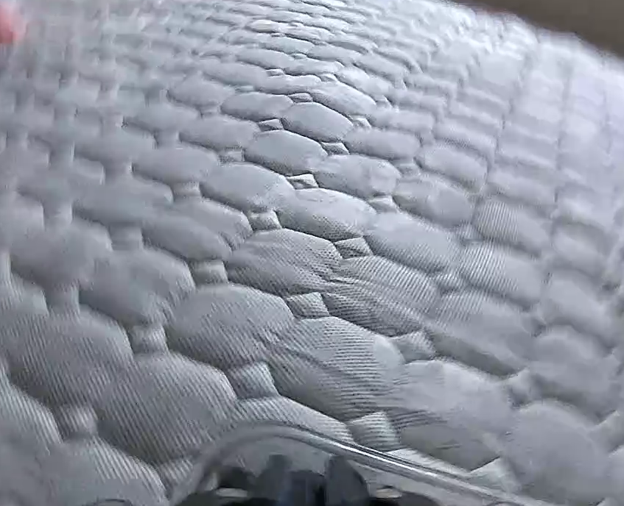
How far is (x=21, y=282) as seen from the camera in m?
0.347

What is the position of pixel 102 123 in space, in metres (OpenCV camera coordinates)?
(-0.214, -0.139, 0.529)

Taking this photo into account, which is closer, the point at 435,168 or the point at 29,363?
the point at 29,363

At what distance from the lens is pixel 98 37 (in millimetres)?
751

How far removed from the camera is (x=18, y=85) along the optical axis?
1.987 feet

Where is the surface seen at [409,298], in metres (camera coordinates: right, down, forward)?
(0.067, 0.031, 0.371)

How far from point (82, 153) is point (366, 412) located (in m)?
0.361

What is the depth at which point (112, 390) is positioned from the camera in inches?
11.44

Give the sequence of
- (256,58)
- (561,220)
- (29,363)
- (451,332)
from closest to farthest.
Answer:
1. (29,363)
2. (451,332)
3. (561,220)
4. (256,58)

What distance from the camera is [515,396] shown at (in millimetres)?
316

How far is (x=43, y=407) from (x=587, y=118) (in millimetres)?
742

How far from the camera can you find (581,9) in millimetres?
1628

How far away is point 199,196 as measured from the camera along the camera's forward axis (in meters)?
0.439

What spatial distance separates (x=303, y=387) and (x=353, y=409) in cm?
3.1

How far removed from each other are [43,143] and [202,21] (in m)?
0.423

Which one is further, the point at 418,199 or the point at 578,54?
the point at 578,54

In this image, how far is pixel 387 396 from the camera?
306 mm

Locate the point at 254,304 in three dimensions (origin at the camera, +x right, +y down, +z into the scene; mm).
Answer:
(-37, 33, 353)

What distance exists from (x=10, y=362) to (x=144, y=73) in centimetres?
45.1

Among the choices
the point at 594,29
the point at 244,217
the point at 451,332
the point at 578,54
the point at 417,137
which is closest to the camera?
the point at 451,332

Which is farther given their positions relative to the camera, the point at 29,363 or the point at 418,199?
the point at 418,199

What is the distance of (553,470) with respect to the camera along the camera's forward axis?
0.277m

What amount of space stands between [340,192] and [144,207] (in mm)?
162
